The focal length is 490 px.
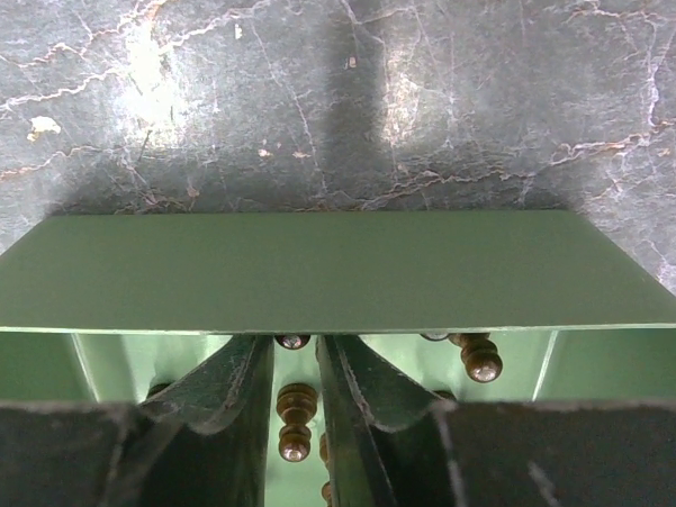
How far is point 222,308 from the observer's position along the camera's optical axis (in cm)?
10.3

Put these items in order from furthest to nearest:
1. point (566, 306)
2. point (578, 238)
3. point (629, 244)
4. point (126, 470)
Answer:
point (629, 244), point (578, 238), point (566, 306), point (126, 470)

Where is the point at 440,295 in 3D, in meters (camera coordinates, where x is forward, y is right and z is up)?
(0.108, 0.022, -0.009)

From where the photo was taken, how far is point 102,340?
0.17m

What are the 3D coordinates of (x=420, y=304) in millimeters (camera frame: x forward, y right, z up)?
(105, 17, -11)

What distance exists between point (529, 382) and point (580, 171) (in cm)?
8.3

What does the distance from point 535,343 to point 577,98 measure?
8.5 cm

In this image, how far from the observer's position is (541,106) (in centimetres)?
13.7

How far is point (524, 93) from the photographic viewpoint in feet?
0.44

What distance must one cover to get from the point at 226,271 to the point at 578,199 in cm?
10.7

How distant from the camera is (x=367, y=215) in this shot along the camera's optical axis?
14.6cm

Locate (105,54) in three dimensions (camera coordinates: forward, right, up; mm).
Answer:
(125, -62, 53)

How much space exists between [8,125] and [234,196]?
68mm

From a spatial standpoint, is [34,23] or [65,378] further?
[65,378]

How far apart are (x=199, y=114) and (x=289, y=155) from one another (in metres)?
0.03

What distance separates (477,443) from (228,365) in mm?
68

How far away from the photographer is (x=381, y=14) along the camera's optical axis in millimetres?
123

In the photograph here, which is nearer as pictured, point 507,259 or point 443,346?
point 507,259

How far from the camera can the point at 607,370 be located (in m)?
0.15

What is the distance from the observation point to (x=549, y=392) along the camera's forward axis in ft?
0.60

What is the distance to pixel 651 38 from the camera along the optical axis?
0.13m

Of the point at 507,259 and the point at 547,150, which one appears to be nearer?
the point at 507,259

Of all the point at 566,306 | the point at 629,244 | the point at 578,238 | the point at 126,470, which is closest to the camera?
the point at 126,470
